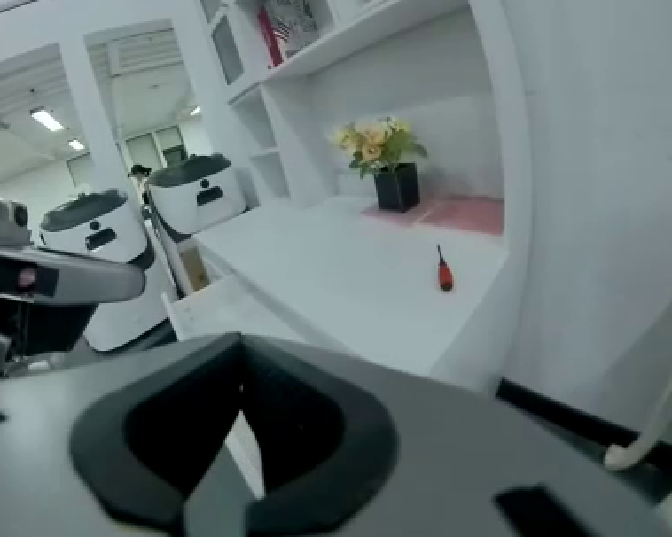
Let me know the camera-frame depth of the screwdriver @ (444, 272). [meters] 0.508
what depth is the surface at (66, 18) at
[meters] 0.734
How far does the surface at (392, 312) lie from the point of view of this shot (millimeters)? 468
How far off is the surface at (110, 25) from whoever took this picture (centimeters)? 101.1
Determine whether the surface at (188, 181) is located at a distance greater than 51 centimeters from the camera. Yep.
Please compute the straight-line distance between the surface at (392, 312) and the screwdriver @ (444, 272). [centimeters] 12.7
